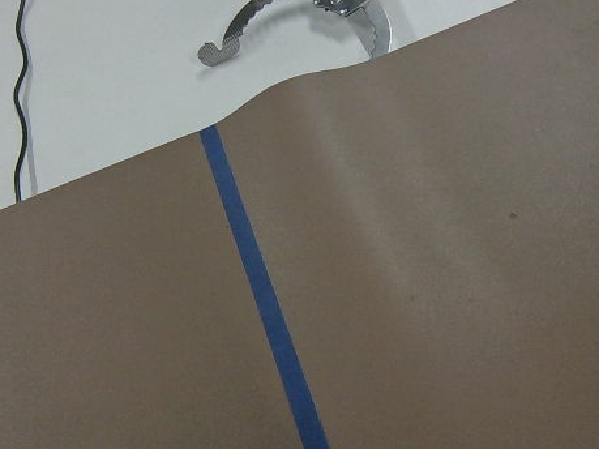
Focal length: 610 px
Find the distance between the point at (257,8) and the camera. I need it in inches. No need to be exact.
19

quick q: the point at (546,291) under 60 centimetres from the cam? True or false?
True

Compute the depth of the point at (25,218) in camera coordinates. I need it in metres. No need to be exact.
0.33

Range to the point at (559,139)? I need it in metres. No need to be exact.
0.29

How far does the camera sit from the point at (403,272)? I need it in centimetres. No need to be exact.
28

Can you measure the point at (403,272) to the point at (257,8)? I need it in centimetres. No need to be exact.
30

